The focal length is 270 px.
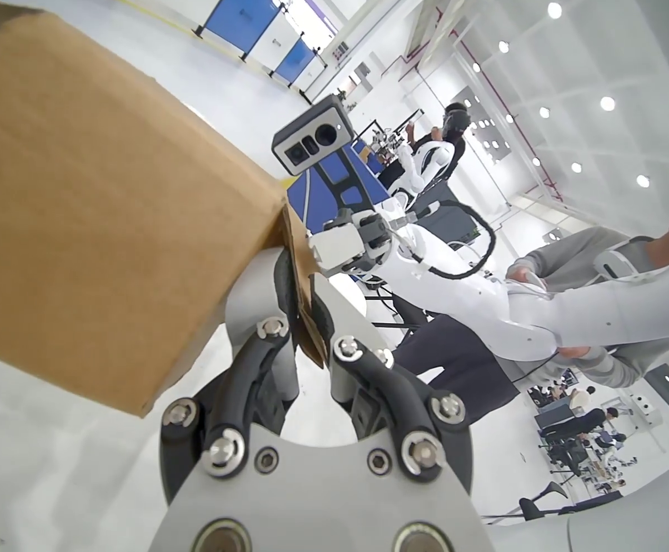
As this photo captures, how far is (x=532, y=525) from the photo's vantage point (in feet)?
0.845

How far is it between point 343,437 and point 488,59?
7539 mm

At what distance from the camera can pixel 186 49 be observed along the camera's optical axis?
2516 mm

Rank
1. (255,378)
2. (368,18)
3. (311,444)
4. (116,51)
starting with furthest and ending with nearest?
(368,18) → (116,51) → (311,444) → (255,378)

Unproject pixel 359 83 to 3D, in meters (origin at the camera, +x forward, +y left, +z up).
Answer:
(6.362, -0.623, 4.695)

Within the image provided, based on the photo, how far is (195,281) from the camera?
0.089 meters

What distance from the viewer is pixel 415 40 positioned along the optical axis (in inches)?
236.59

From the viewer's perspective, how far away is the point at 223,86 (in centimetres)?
273.0

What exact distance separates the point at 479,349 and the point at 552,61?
5825 mm

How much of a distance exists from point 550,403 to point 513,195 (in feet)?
15.287

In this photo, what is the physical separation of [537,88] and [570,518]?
6.878 metres

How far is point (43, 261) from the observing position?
74mm

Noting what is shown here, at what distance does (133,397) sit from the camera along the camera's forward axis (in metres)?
0.094

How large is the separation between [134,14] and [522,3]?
5.346 meters

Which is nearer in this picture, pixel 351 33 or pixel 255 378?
pixel 255 378

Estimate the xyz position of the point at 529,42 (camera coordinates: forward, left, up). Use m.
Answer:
(4.216, -3.293, 3.919)

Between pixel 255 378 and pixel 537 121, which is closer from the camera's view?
pixel 255 378

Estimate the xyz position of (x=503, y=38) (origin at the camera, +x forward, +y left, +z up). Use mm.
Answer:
(4620, -3094, 4345)

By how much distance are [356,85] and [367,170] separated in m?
6.634

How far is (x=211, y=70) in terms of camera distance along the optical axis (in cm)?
274.7

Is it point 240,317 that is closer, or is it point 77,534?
point 240,317

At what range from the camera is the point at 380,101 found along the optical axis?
6444mm

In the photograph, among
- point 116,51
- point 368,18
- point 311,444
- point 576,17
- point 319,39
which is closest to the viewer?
point 311,444
